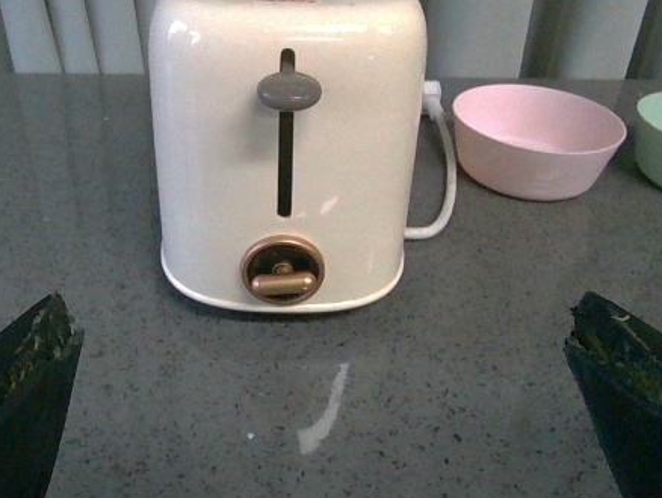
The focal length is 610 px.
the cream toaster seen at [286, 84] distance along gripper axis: 13.6 cm
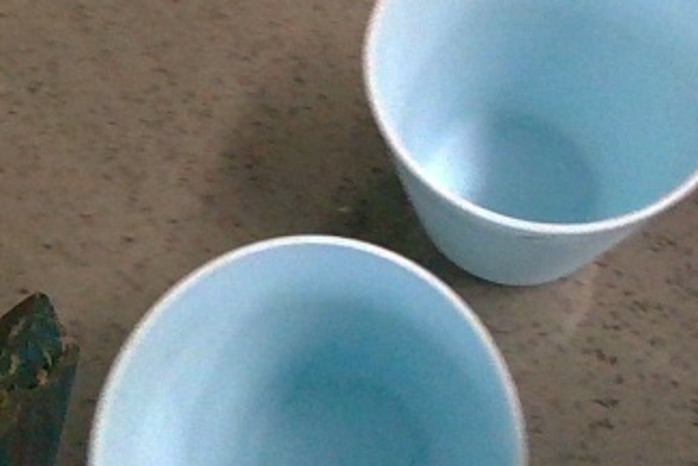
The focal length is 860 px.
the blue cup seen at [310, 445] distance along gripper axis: 7.7 cm
